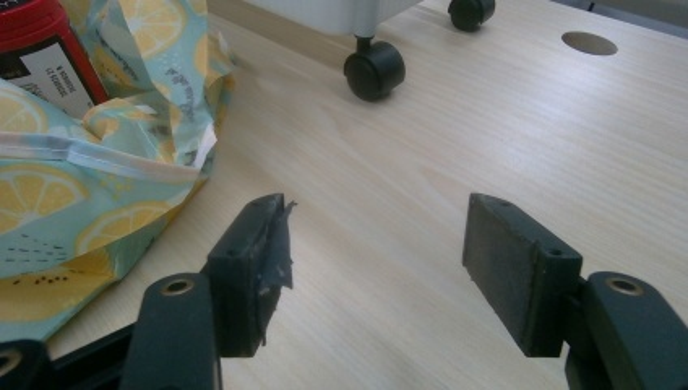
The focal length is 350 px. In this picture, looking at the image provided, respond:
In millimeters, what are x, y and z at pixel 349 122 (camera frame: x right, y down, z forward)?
(4, -49, 239)

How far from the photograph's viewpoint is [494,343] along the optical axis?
0.144 m

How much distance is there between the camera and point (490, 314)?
0.498 ft

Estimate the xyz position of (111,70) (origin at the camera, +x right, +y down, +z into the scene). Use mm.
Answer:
(-141, -75, 212)

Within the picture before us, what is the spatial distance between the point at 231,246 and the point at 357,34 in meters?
0.203

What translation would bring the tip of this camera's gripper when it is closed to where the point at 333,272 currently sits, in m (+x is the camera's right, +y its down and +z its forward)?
(-0.013, 0.030, 0.053)

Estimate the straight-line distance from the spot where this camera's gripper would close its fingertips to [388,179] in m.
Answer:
0.095

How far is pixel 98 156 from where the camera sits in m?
0.118

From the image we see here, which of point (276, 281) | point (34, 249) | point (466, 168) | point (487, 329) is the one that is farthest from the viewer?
point (466, 168)

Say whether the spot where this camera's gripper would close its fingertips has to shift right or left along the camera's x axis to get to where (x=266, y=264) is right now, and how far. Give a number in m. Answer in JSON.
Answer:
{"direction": "left", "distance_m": 0.026}

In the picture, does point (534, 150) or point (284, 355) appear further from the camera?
point (534, 150)

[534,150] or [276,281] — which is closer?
[276,281]

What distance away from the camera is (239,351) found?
7.0 centimetres

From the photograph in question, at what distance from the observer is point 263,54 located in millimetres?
297

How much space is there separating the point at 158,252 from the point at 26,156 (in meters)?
0.070

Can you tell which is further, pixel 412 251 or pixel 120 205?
pixel 412 251

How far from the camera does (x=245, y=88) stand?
26.5 cm

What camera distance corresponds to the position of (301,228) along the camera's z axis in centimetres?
18.1

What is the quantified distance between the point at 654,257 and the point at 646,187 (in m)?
0.051

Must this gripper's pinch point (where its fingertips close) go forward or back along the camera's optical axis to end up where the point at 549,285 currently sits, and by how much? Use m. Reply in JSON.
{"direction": "back", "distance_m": 0.043}

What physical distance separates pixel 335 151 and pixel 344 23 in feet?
0.288

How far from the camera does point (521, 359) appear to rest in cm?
14.0

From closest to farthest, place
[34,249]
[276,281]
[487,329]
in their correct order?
1. [276,281]
2. [34,249]
3. [487,329]

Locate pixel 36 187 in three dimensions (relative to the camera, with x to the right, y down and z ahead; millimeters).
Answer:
(-102, -2, 116)

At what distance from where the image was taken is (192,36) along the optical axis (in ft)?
0.528

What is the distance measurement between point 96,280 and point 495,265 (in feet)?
0.501

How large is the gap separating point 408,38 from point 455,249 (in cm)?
22.2
